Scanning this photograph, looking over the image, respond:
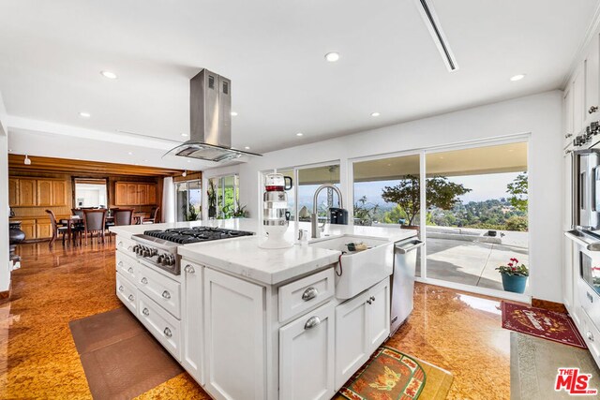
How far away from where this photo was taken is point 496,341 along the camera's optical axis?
2.04 metres

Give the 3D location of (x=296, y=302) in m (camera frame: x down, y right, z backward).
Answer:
(0.46, -0.01, -1.11)

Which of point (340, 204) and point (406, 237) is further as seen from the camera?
point (406, 237)

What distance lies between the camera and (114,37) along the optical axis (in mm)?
1791

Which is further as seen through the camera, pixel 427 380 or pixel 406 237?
pixel 406 237

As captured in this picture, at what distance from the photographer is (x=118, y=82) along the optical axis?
8.13ft

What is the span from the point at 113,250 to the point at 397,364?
6.35 metres

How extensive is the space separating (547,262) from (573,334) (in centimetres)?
81

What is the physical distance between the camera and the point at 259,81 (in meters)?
2.48

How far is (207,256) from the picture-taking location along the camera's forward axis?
1.27 meters

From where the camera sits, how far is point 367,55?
80.1 inches

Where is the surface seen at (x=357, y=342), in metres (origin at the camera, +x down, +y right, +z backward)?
(0.88, 0.36, -1.53)

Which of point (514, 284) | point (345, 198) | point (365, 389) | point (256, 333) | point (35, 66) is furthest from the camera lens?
point (345, 198)

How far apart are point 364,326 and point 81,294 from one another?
3.42 m

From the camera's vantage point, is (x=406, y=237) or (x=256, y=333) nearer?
(x=256, y=333)

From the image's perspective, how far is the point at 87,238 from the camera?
24.6ft

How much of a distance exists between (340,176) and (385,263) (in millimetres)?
2929

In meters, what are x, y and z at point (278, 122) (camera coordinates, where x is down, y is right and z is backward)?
(-1.20, -0.32, -3.79)

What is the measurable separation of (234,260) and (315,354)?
2.00ft

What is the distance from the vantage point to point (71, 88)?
2568 mm

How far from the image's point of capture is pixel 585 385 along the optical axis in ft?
5.20

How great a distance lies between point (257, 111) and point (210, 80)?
1095 mm

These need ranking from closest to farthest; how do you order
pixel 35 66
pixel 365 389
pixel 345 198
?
pixel 365 389
pixel 35 66
pixel 345 198
